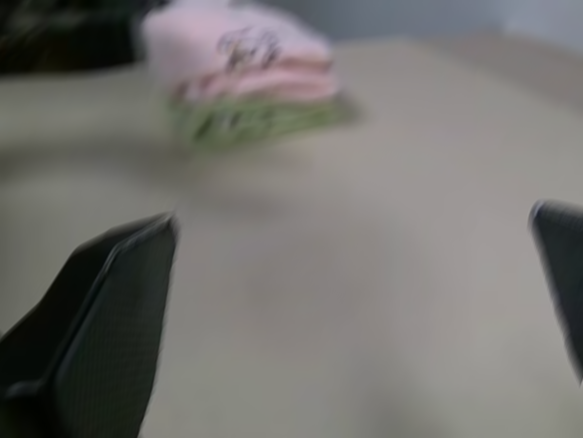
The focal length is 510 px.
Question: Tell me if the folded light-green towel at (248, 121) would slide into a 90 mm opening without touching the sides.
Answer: yes

